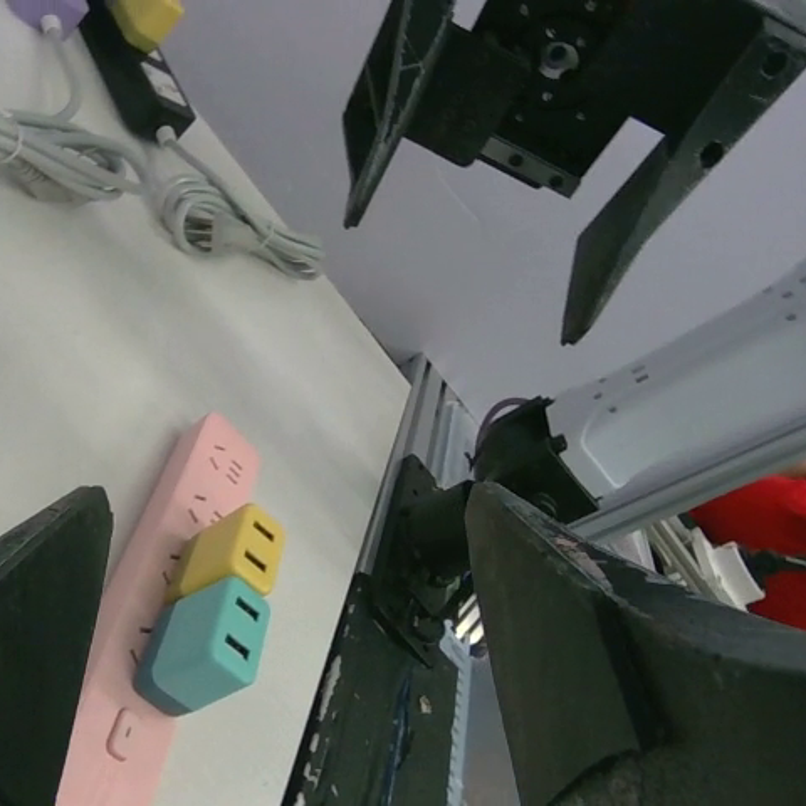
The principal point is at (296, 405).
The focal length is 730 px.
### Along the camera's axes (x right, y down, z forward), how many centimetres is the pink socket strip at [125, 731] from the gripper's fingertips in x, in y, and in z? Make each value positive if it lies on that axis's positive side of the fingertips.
[-6.2, 10.2, 11.9]

